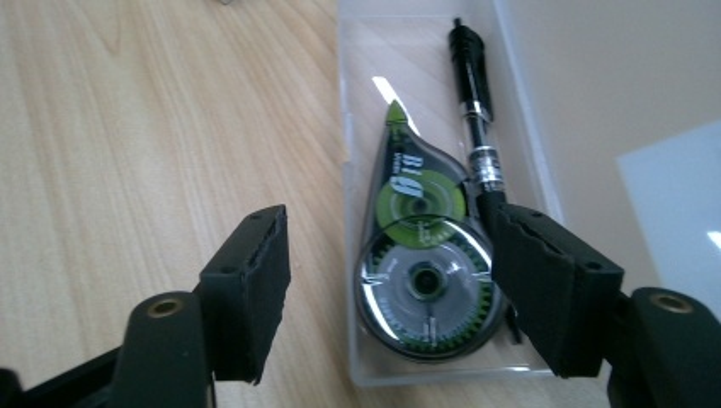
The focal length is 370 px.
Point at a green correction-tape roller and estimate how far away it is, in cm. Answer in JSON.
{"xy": [429, 296], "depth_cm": 12.4}
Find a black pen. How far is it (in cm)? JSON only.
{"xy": [466, 43], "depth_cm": 17.0}
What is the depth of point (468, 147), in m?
0.16
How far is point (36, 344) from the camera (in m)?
0.13
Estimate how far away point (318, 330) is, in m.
0.13
